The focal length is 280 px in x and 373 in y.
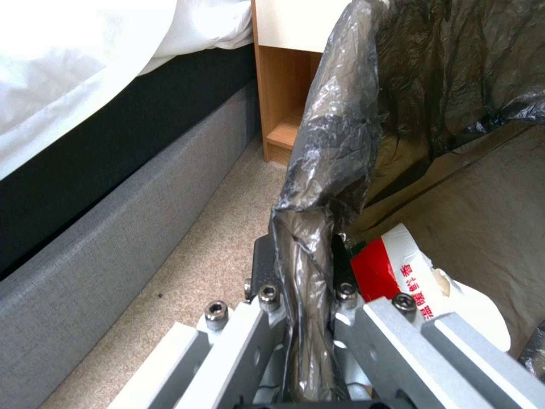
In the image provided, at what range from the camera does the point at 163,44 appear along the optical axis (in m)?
0.41

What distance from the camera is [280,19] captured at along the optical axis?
1.891ft

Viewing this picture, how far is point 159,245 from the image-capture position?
1.703 feet

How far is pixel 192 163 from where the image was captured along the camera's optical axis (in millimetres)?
548

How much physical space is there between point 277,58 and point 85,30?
1.603 feet

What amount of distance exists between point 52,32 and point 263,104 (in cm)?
47.6

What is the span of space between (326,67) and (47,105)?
0.29 metres

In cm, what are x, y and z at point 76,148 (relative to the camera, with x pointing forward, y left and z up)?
(34.7, 24.5, 5.4)

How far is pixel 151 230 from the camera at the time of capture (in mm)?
486

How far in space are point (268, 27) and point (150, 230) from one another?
1.299ft

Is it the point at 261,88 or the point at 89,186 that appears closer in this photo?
the point at 89,186

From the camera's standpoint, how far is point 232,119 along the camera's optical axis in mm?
664

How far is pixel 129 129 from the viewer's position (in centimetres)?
41.3

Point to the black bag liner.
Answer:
[335, 142]

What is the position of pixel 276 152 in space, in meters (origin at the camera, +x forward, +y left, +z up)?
(0.751, -0.012, 0.108)

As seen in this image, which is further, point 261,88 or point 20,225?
point 261,88

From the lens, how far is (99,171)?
0.39 metres

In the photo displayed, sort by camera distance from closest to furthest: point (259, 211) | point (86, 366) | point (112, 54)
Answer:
1. point (112, 54)
2. point (86, 366)
3. point (259, 211)
